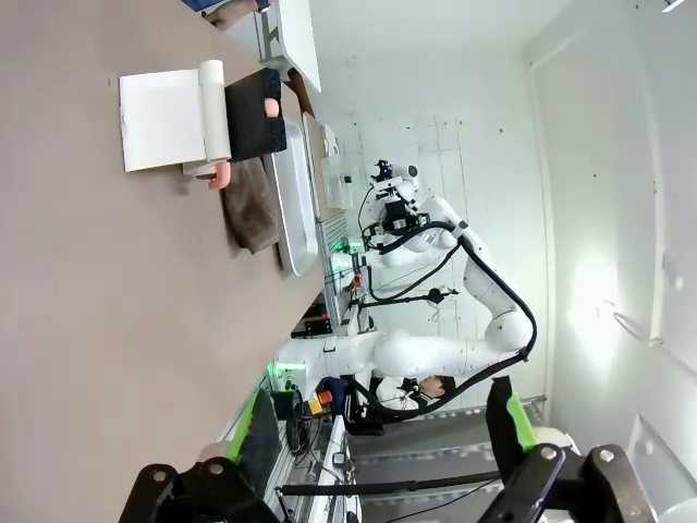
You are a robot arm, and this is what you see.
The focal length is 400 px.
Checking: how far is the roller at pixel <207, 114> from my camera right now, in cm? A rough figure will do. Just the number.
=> 36
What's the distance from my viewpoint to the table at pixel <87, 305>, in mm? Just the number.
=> 277
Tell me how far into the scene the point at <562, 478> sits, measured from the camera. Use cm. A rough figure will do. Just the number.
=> 8
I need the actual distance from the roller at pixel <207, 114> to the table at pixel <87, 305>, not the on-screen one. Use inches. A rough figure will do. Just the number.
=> 9
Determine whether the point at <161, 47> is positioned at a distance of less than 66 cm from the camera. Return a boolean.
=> true
